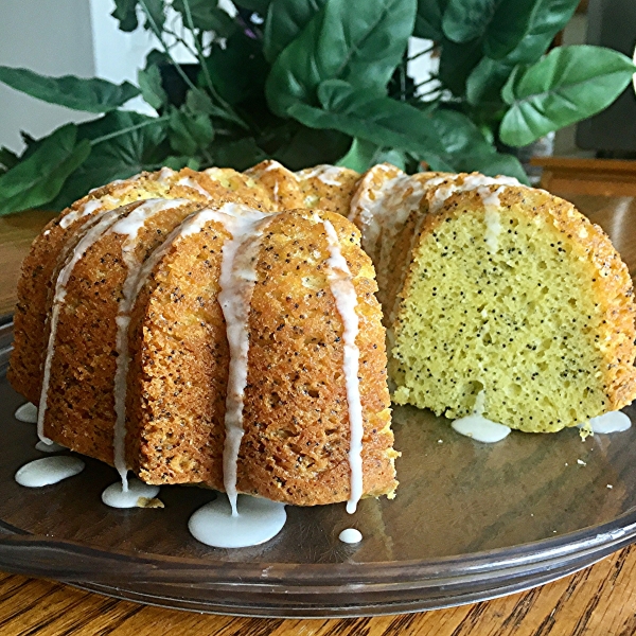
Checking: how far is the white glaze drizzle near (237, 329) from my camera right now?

~37.1 cm

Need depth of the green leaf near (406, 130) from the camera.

~62.3 cm

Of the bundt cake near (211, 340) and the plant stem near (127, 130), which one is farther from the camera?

the plant stem

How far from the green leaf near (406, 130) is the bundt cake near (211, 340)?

~28.0 cm

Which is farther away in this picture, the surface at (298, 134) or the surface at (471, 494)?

the surface at (298, 134)

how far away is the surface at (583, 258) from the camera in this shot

~43.9 cm

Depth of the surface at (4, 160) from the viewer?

~76.8 cm

